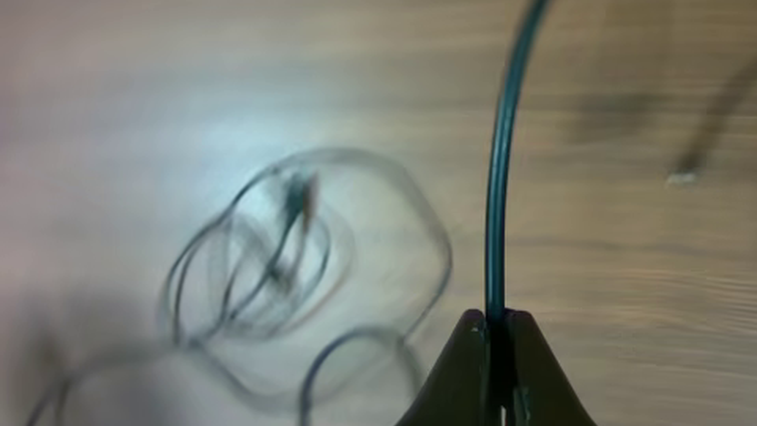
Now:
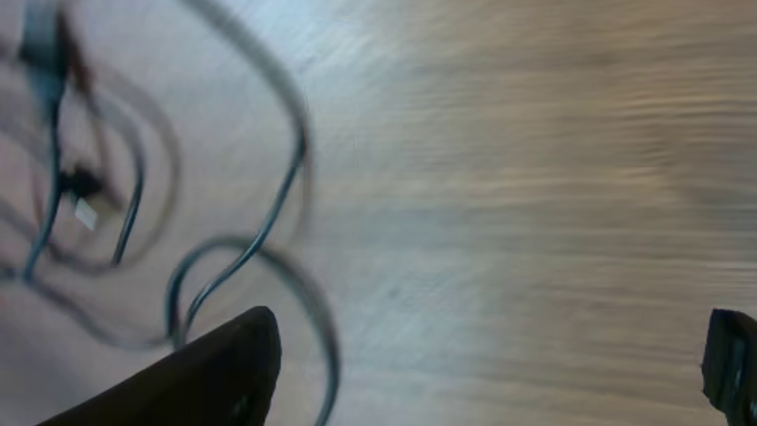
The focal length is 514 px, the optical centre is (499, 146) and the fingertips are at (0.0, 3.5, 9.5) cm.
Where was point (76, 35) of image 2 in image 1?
[313, 194]
